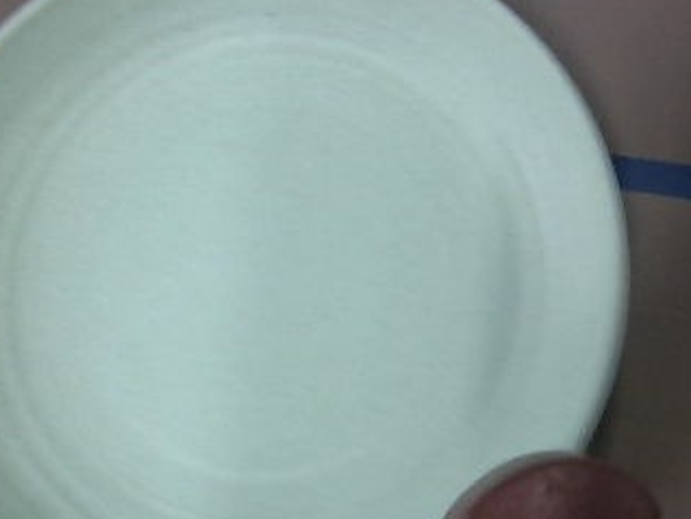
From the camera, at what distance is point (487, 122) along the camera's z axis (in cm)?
28.6

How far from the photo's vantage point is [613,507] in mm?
150

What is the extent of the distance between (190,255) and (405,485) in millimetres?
92

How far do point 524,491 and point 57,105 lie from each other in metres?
0.202

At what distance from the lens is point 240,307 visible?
0.983ft

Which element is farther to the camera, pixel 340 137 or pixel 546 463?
pixel 340 137

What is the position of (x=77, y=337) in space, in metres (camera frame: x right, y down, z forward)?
(-0.078, 0.023, 0.304)

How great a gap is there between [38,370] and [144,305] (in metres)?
0.036

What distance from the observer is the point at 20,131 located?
11.92 inches

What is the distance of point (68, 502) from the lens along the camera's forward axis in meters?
0.299

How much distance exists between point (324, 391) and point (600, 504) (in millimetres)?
152

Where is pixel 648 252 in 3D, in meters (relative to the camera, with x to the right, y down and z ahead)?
(0.089, -0.002, 0.287)

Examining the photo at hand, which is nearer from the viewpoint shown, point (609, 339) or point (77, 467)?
point (609, 339)

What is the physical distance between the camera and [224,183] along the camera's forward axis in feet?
0.990

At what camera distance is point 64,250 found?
1.005ft

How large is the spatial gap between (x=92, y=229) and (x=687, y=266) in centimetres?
17.5

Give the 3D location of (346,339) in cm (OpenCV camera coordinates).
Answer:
(0.0, 2.4, 29.5)

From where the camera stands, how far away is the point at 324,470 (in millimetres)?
293

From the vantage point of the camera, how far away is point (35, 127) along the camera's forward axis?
30.3 cm

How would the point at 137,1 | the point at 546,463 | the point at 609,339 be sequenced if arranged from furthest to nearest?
1. the point at 137,1
2. the point at 609,339
3. the point at 546,463

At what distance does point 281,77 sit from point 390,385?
95mm

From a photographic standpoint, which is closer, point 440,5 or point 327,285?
point 440,5

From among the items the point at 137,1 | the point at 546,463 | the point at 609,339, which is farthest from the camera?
the point at 137,1
